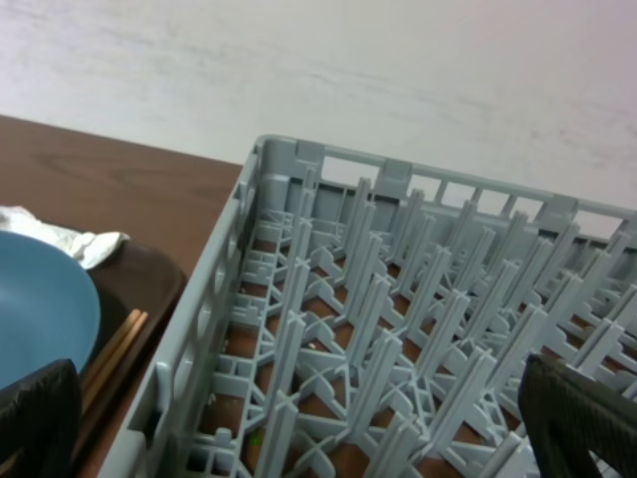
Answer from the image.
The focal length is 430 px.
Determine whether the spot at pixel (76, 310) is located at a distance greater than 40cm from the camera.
No.
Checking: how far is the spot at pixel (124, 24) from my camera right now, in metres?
0.528m.
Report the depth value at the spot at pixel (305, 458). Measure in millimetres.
240mm.
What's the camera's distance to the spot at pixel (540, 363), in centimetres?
8.8cm.
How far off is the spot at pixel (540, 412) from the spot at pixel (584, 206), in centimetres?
47.1cm.
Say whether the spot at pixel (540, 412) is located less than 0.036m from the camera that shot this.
No.
